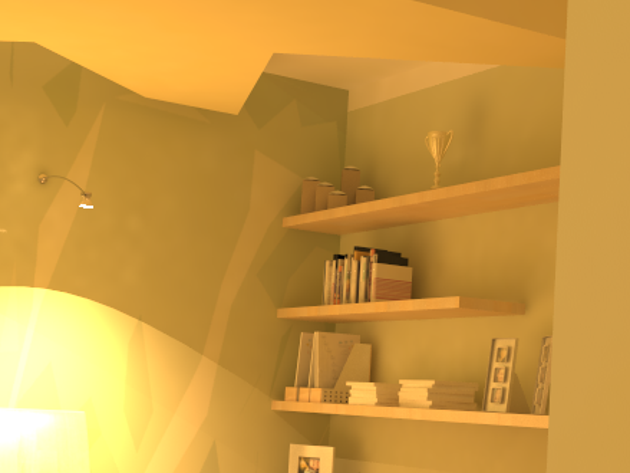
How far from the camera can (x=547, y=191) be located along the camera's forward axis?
432cm

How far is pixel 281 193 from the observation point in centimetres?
564

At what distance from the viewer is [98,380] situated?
5.15 metres

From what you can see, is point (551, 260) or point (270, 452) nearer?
point (551, 260)

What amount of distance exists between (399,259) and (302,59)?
957 millimetres

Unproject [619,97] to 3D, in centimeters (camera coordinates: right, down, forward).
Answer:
(33, -15, 139)

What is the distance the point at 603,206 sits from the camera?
139 centimetres

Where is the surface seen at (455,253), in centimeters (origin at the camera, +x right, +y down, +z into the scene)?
(55, 7, 500)

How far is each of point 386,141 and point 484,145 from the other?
70cm

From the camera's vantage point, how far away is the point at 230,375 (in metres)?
5.44

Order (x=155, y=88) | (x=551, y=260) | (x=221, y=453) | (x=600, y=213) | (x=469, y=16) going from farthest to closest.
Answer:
(x=221, y=453) → (x=155, y=88) → (x=551, y=260) → (x=469, y=16) → (x=600, y=213)

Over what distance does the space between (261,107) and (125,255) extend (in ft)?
3.01

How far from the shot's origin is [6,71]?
507 cm

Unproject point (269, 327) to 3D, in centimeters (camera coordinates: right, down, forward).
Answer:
(-20, 39, 556)

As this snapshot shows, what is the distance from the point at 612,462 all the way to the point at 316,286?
14.4ft

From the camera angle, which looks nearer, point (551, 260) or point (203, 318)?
point (551, 260)

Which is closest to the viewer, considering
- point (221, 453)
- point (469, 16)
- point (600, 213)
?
point (600, 213)

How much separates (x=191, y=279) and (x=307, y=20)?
169cm

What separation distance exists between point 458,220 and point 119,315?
1.42 metres

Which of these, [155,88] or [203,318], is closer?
[155,88]

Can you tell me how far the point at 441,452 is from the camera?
493 cm

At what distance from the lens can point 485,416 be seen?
13.9 ft

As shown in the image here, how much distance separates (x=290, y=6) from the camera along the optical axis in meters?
3.88
